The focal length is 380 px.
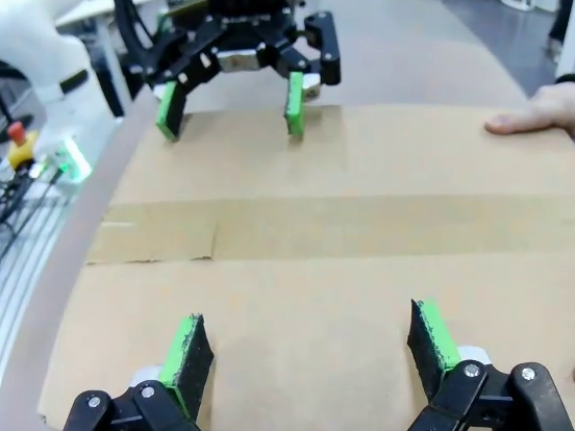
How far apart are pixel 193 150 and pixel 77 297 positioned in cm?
13.1

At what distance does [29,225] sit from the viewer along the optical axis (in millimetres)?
536

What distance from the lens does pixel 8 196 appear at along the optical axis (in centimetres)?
58.1

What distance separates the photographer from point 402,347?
0.464 ft

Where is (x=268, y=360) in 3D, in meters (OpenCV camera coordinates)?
(-0.008, 0.057, 0.142)

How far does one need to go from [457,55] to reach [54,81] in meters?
0.669

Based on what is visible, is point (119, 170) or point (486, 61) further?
point (486, 61)

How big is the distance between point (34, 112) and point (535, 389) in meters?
2.999

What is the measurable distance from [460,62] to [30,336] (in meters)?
0.706

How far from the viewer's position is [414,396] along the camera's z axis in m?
0.127

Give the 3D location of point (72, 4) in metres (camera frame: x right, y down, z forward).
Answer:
(-0.357, -0.353, 0.489)

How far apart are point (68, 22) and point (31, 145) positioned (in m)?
1.109

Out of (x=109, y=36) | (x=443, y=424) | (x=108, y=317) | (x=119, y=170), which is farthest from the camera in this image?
(x=109, y=36)

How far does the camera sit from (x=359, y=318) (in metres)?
0.152

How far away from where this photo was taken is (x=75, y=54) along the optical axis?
49.1 centimetres

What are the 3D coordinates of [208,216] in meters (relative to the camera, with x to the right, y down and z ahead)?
(-0.043, 0.000, 0.206)

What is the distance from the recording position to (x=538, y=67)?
206.3 centimetres

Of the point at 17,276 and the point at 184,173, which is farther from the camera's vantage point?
the point at 17,276

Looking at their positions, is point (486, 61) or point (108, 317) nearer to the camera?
point (108, 317)

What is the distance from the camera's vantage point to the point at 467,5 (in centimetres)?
302.2

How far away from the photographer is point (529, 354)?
13.1 centimetres

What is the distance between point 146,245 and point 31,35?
1.478ft

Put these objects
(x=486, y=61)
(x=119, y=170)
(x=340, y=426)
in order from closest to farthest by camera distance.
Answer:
(x=340, y=426), (x=119, y=170), (x=486, y=61)
